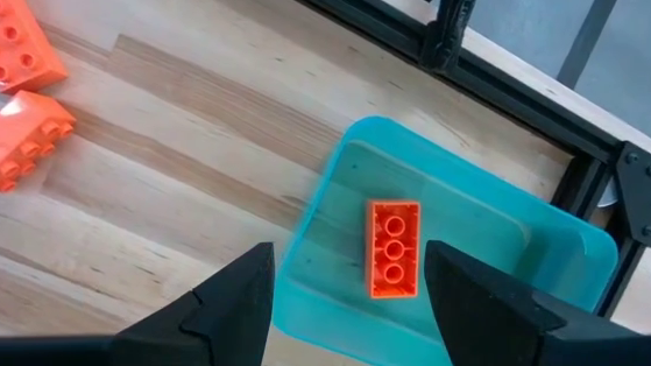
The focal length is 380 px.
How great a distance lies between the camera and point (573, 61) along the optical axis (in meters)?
1.269

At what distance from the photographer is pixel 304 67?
258mm

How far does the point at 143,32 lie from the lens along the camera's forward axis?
240mm

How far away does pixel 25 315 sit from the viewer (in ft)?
0.779

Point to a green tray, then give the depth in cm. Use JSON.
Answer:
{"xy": [486, 231], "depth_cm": 28.8}

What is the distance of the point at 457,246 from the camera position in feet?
0.936

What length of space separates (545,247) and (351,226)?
0.479 feet

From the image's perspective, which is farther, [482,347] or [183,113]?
[183,113]

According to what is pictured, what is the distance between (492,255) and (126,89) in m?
0.286

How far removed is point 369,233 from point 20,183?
0.743 ft

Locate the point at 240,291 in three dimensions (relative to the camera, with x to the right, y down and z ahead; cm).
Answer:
(-1.7, 2.2, 7.4)

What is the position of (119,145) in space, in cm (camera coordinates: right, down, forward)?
(-13.4, -2.5, 24.1)

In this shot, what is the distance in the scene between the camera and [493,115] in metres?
0.283

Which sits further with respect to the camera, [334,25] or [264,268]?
[334,25]

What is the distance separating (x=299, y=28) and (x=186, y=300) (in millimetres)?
225

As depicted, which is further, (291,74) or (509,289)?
(291,74)

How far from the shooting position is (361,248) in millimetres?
273

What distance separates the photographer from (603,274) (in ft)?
0.769
